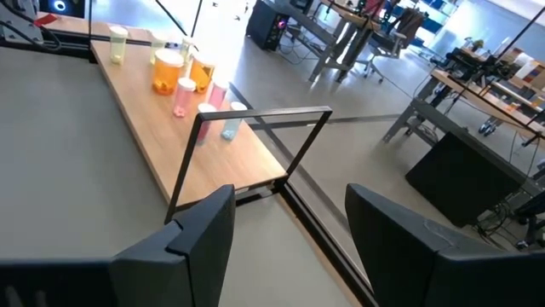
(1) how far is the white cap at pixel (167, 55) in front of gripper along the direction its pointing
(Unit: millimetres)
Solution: 381 mm
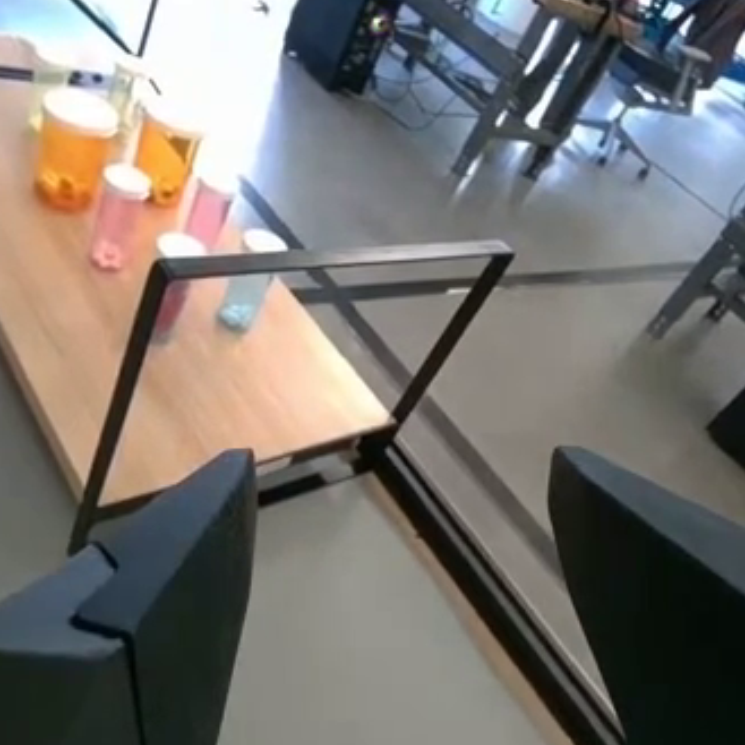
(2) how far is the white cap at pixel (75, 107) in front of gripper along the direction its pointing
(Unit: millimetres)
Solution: 380 mm
